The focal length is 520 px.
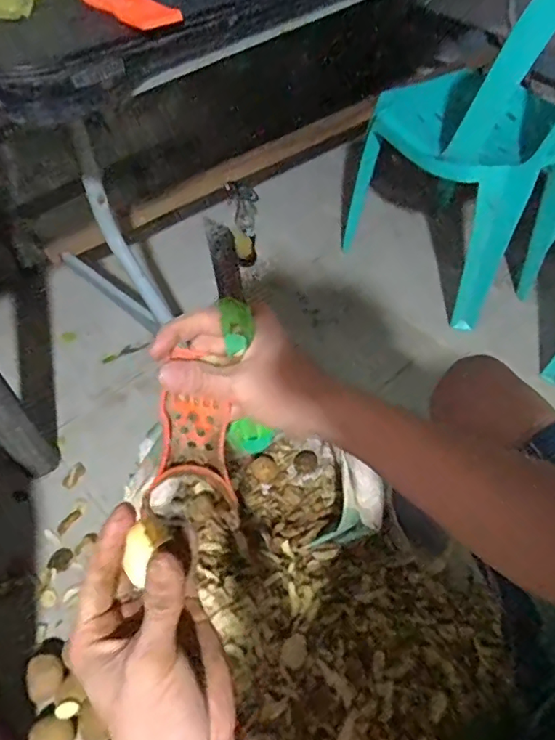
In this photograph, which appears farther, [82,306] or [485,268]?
[82,306]

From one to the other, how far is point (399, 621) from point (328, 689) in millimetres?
137

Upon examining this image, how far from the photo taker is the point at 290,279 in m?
1.30

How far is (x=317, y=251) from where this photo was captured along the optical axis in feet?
5.44

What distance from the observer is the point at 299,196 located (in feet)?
5.28

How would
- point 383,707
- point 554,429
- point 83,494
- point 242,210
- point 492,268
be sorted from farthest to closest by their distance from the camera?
1. point 242,210
2. point 492,268
3. point 83,494
4. point 383,707
5. point 554,429

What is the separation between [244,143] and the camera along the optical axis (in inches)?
56.97

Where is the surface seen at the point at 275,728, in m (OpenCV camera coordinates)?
(-0.002, 0.485, 0.705)

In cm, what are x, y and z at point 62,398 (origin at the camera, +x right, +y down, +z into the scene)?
(-46.3, 6.1, 116.1)

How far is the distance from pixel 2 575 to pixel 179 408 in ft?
2.58

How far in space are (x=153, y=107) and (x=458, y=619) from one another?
1.31 meters

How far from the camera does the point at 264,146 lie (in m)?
1.45

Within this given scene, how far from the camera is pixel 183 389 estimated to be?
0.34 m

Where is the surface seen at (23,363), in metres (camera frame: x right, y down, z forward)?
(-0.559, -0.015, 1.191)

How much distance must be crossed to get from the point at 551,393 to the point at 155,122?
1.17 meters

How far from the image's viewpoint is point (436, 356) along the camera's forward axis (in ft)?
4.05

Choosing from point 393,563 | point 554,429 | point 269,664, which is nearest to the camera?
point 554,429

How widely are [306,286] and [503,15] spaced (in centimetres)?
118.1

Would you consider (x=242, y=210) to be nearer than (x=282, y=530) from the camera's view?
No

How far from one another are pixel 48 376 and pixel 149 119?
2.264 ft

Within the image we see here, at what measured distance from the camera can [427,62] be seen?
200.0cm

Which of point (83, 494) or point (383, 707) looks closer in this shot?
point (383, 707)

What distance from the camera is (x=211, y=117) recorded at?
54.86 inches
